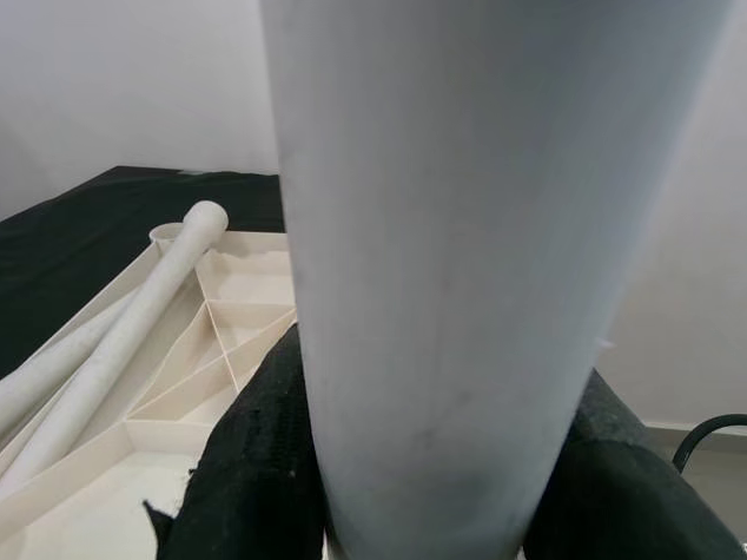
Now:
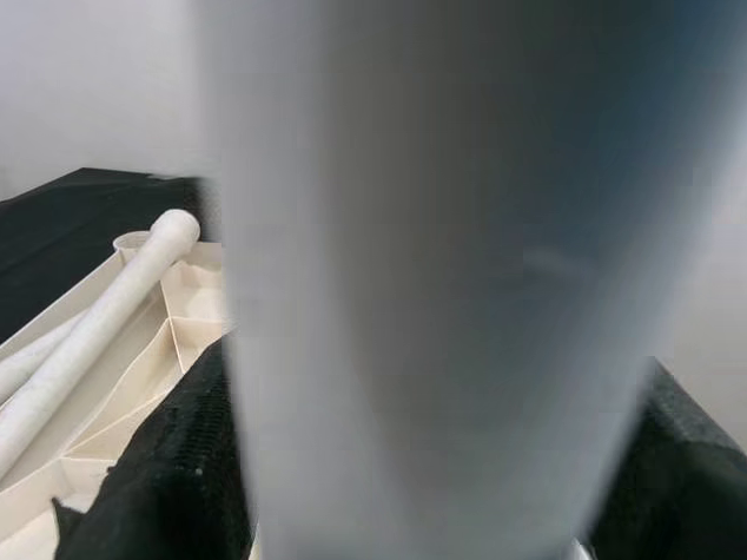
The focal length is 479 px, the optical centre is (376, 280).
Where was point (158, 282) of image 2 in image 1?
[193, 269]
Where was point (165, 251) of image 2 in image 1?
[198, 240]
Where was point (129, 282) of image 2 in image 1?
[169, 268]
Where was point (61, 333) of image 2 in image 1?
[113, 315]
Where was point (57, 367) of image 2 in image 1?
[113, 344]
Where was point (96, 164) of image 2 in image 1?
[129, 162]
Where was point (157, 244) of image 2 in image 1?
[190, 234]
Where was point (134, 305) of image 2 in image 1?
[175, 289]
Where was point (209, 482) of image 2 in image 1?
on the gripper
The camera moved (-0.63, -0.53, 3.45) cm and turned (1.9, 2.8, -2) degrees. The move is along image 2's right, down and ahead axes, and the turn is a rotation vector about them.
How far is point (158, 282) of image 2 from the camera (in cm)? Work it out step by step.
In image 1: (193, 269)
Lens distortion: small
Without the rotation = (193, 269) rotated by (-1.9, -2.8, 2) degrees = (166, 278)
Shift in x = 166 - 158 = 8 px, too small to triangulate
Depth ~ 41.5 cm
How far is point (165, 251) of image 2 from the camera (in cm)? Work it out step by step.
In image 1: (198, 240)
Lens distortion: small
Without the rotation = (198, 240) rotated by (-1.9, -2.8, 2) degrees = (173, 249)
Shift in x = 173 - 165 = 8 px, too small to triangulate
Depth ~ 42.7 cm
